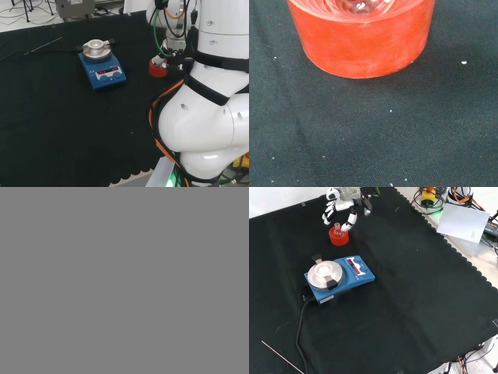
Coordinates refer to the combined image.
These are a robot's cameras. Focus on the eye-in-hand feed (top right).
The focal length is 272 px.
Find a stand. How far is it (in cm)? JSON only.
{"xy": [363, 35], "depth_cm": 14.4}
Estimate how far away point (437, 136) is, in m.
0.148
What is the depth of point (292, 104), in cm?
16.5
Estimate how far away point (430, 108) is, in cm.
15.8
